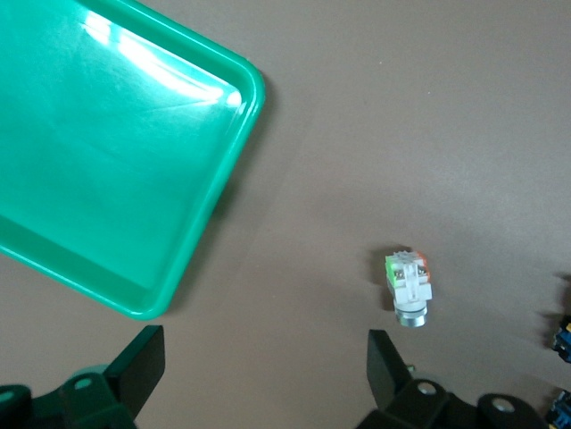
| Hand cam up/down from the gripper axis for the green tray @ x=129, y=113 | up |
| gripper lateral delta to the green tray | 131 millimetres to the left |
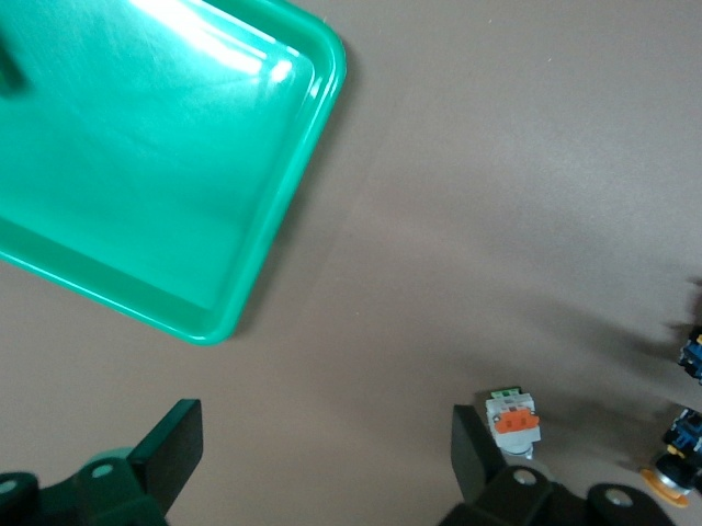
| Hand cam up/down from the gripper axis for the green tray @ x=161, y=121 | up |
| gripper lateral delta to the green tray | 129 millimetres to the left |
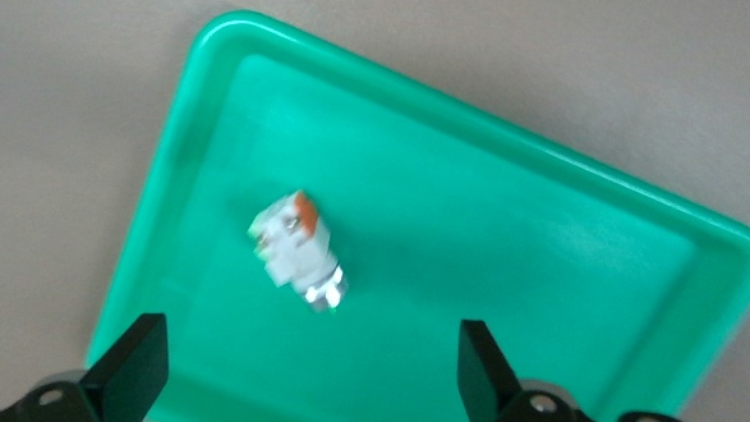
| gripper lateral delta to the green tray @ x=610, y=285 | 172 millimetres to the right |
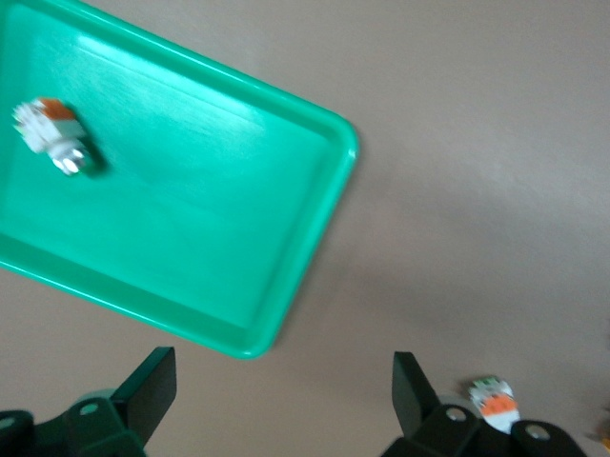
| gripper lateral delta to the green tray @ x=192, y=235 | 103 millimetres to the left |
